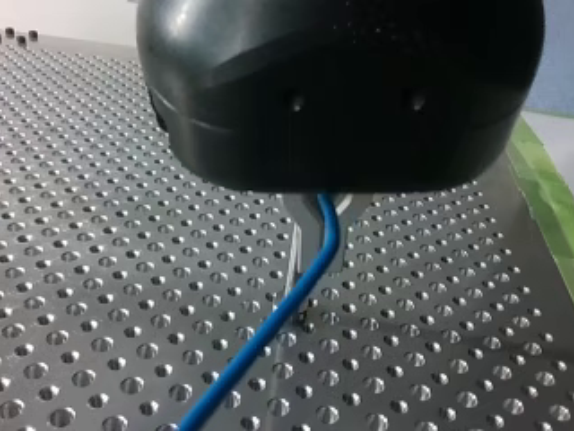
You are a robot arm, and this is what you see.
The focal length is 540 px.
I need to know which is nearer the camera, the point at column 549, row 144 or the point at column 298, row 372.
The point at column 298, row 372 is nearer.
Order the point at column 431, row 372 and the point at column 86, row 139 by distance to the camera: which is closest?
The point at column 431, row 372 sits closer.
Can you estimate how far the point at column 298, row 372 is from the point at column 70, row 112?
I'd say 33.9 cm.
